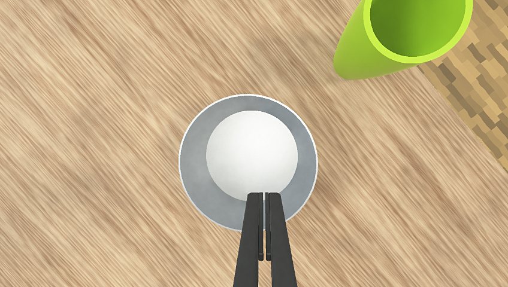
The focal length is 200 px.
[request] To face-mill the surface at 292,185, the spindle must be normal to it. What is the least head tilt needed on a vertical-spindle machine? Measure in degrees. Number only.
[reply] 68
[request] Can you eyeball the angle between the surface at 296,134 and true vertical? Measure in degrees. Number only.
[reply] 20
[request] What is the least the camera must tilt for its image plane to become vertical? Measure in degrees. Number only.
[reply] 83
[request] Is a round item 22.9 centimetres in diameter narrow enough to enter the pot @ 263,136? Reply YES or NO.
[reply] NO
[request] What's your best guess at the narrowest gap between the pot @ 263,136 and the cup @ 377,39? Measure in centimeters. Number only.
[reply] 7.1
